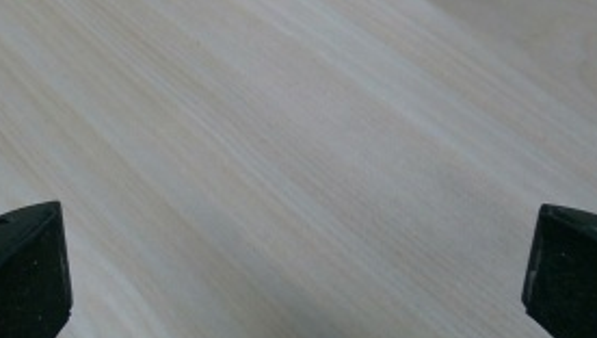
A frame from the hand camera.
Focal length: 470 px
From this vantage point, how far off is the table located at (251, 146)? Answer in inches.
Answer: 7.0 in
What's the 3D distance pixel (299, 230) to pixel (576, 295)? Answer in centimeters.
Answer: 9.3 cm
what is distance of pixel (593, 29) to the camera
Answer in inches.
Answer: 7.3 in
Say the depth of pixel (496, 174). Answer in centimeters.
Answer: 16.7 cm
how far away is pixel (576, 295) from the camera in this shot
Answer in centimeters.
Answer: 8.4 cm
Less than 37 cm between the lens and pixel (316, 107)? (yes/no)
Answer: yes
